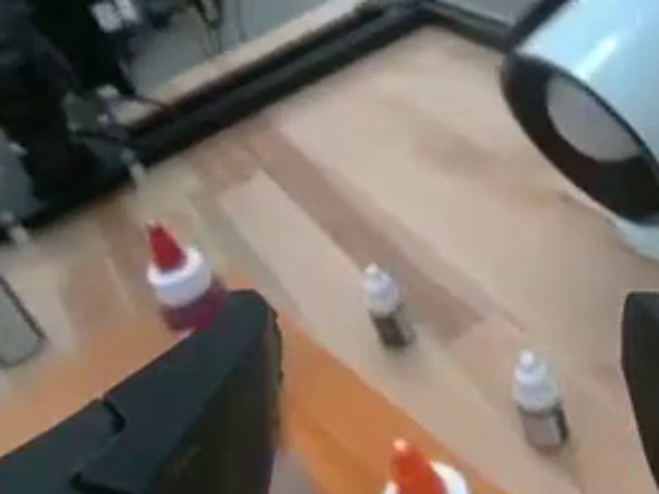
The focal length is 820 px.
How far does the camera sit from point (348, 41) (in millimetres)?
777

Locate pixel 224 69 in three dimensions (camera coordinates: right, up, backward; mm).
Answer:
(-106, 182, -834)

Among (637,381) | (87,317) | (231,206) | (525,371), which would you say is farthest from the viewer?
(231,206)

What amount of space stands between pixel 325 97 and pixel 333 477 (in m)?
0.412

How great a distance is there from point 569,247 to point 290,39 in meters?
0.498

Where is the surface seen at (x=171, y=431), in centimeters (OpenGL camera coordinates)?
(-1.3, -1.5, -7.0)

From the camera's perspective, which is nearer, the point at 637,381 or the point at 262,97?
the point at 637,381

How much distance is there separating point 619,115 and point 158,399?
30.1 centimetres

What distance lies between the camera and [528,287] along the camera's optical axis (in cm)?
45.4

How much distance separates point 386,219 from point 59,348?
0.231 metres

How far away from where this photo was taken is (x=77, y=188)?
703 millimetres

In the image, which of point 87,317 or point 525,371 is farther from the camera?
point 87,317

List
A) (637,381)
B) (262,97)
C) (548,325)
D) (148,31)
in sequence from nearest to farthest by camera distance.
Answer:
1. (637,381)
2. (548,325)
3. (262,97)
4. (148,31)

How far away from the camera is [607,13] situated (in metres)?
0.354

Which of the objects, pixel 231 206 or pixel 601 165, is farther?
pixel 231 206

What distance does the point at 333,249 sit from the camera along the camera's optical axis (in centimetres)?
54.3

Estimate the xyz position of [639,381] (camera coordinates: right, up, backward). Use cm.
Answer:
(3.8, -1.6, -10.0)

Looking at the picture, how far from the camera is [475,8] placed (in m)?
0.733

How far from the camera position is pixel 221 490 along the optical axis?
0.264 feet

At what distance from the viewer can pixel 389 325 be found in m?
0.444

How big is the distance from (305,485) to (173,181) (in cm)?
38.9

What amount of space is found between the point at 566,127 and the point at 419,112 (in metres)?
0.257

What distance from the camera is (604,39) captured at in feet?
1.138
